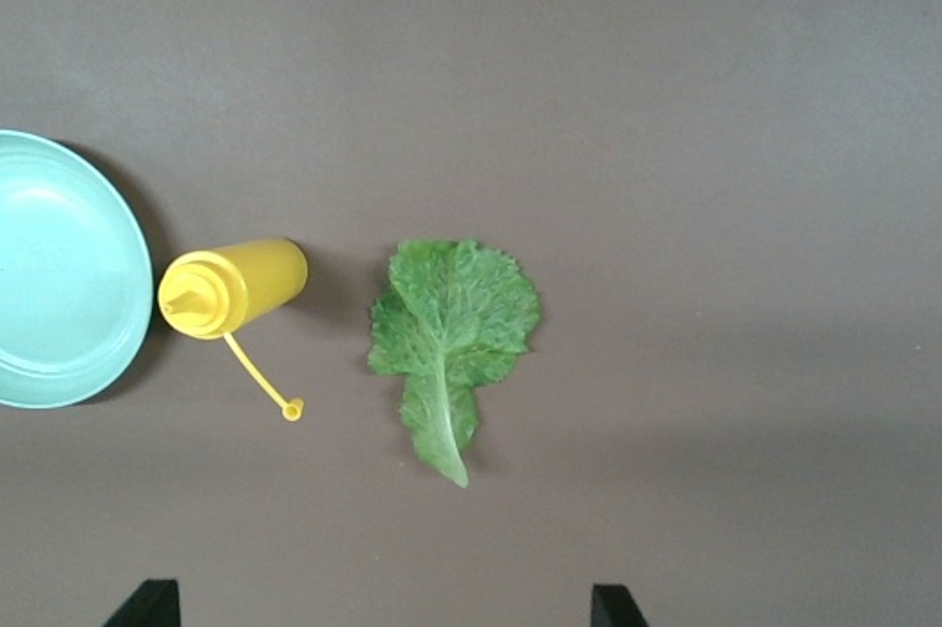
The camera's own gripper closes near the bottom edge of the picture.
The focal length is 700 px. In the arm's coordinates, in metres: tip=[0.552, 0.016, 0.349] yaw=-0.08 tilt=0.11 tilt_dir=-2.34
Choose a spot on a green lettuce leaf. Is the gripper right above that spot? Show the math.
Green lettuce leaf: pixel (456, 317)
Spot straight below the gripper: (451, 337)
Offset right in the image: about 0.003 m
Offset up in the image: about 0.013 m
Image right, in the arm's axes = (cos(yaw), sin(yaw)) = (cos(-0.08), sin(-0.08)) = (0.997, -0.080)
Image up, in the arm's axes = (-sin(yaw), cos(yaw)) = (0.080, 0.997)
Move = offset right * image right + offset up * image up = 0.003 * (0.997, -0.080) + 0.013 * (0.080, 0.997) = (0.004, 0.013) m
New position = tip + move = (0.552, 0.016) + (0.004, 0.013) = (0.556, 0.029) m
Distance to move = sqrt(0.004^2 + 0.013^2) = 0.014 m
Lined up (within 0.02 m)? 0.014 < 0.02, so yes
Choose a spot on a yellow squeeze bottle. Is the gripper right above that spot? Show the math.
Yellow squeeze bottle: pixel (214, 290)
Spot straight below the gripper: (451, 337)
Offset right in the image: about -0.116 m
Offset up in the image: about 0.050 m
Image right, in the arm's axes = (cos(yaw), sin(yaw)) = (cos(-0.08), sin(-0.08)) = (0.997, -0.080)
Image up, in the arm's axes = (-sin(yaw), cos(yaw)) = (0.080, 0.997)
Move = offset right * image right + offset up * image up = -0.116 * (0.997, -0.080) + 0.050 * (0.080, 0.997) = (-0.112, 0.059) m
New position = tip + move = (0.552, 0.016) + (-0.112, 0.059) = (0.440, 0.075) m
Distance to move = sqrt((-0.112)^2 + 0.059^2) = 0.127 m
Lined up (within 0.02 m)? 0.127 >= 0.02, so no
